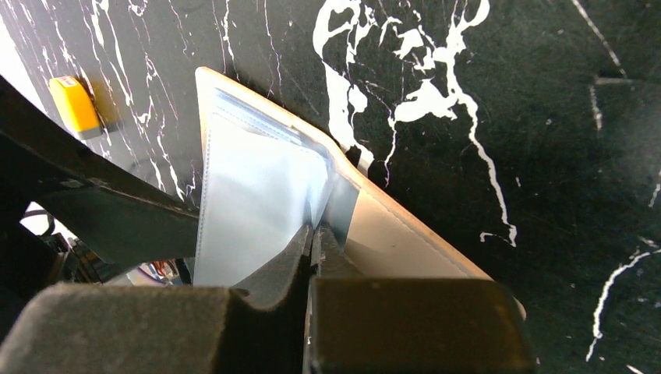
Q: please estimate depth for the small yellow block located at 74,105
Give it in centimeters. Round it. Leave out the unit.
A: 31
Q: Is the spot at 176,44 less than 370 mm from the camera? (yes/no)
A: yes
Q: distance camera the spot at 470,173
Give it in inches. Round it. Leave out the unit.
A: 4
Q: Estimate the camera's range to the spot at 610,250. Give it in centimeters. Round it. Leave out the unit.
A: 8
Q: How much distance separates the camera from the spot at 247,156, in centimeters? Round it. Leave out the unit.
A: 16
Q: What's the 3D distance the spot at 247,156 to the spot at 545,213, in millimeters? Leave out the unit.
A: 119
